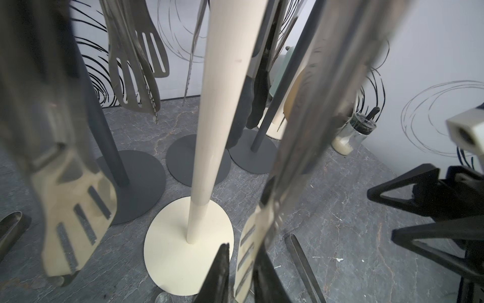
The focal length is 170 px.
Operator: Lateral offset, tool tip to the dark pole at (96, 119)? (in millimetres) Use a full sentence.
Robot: Centering the tool tip on the dark pole at (96, 119) calls for a sideways translation of 167mm left.
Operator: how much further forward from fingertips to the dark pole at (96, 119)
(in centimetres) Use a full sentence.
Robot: Only counting the approach direction, the dark pole at (96, 119) is forward of the fingertip plane by 12.9cm.
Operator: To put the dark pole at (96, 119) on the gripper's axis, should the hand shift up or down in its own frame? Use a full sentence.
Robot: To aim directly at the dark pole at (96, 119), the end effector must shift, in its own frame, up.
